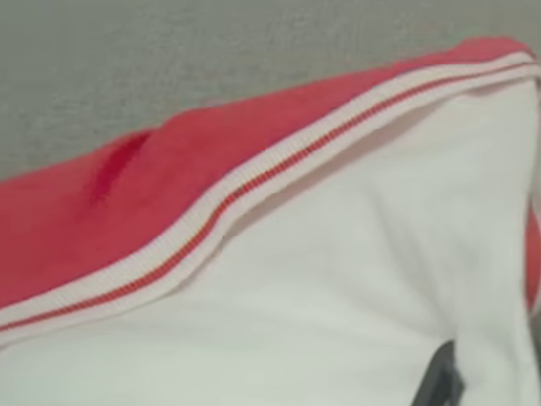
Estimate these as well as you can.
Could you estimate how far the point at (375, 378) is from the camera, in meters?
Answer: About 0.109 meters.
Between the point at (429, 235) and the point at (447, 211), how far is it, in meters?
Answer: About 0.006 meters.
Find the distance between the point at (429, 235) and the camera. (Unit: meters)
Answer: About 0.114 meters.
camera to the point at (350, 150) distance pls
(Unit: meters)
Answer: About 0.136 meters.
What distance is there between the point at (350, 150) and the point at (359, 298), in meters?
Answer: About 0.033 meters.
